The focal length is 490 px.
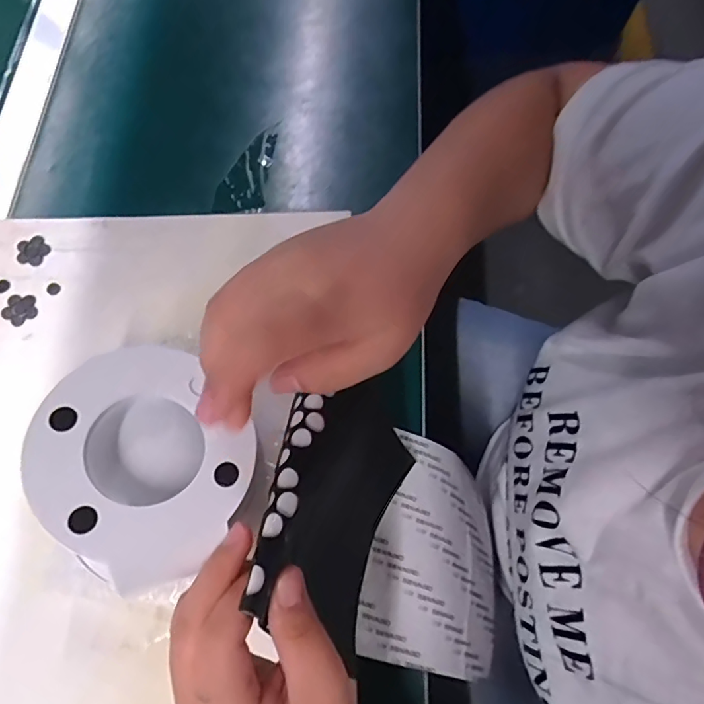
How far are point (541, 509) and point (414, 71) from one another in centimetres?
40.2

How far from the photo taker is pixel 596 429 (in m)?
0.265

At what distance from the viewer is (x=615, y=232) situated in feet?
0.893

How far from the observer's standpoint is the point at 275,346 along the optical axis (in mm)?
175

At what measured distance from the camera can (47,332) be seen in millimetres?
384

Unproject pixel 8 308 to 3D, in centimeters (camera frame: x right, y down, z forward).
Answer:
(-27.1, -3.4, 38.9)

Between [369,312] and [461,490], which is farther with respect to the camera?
[461,490]

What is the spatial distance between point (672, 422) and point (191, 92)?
485mm

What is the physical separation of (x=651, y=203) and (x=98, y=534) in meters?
0.292

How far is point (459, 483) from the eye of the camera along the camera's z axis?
1.152 feet

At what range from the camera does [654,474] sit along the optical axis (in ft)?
0.765

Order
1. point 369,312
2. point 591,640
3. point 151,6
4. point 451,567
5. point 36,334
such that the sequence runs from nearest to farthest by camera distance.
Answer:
point 369,312
point 591,640
point 451,567
point 36,334
point 151,6

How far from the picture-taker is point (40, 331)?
15.17 inches

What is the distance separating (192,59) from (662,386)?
50.8 cm

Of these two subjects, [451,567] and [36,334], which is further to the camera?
[36,334]

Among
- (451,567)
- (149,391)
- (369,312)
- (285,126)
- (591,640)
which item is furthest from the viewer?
(285,126)

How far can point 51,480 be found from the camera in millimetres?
198

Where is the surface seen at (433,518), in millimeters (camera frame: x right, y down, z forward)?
(54, 111, 329)

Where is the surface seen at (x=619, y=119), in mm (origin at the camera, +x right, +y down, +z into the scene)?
(141, -122, 259)

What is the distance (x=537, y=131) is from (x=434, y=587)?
292mm

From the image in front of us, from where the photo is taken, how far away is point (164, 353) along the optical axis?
9.05 inches

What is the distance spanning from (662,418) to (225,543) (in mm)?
206
